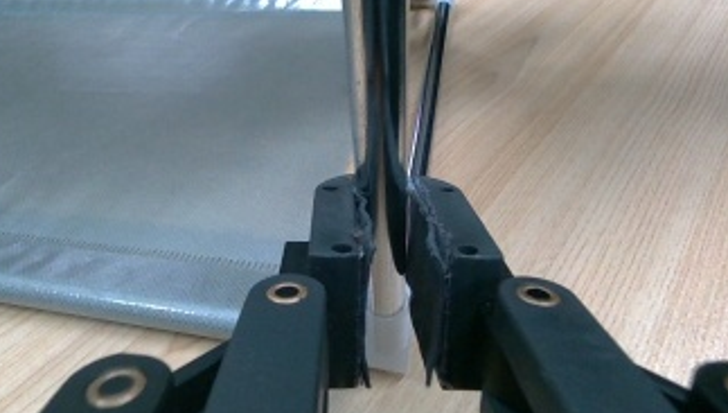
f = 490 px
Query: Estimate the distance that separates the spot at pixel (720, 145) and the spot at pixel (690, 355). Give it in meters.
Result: about 0.109 meters
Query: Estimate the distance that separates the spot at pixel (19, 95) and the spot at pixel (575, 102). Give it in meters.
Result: about 0.299 meters
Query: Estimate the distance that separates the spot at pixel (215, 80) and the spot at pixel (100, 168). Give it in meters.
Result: about 0.085 meters
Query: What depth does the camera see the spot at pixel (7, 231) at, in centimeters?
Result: about 18.4 centimeters
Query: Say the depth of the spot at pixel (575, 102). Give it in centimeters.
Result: about 23.4 centimeters
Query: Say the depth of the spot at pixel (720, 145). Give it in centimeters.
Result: about 20.5 centimeters
